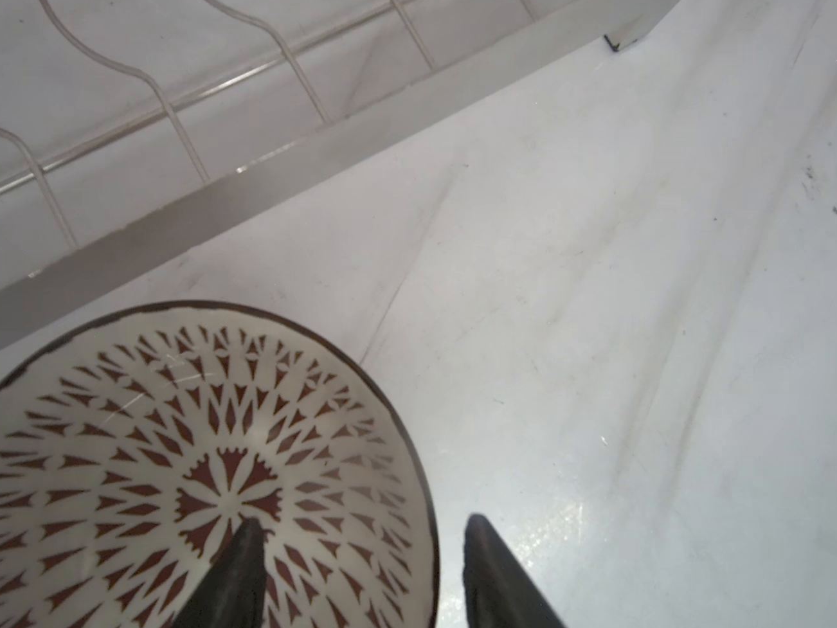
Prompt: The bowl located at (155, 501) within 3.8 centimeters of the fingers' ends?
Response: no

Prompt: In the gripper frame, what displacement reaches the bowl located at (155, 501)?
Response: 6.5 centimeters left, then 2.6 centimeters down, then 3.1 centimeters forward

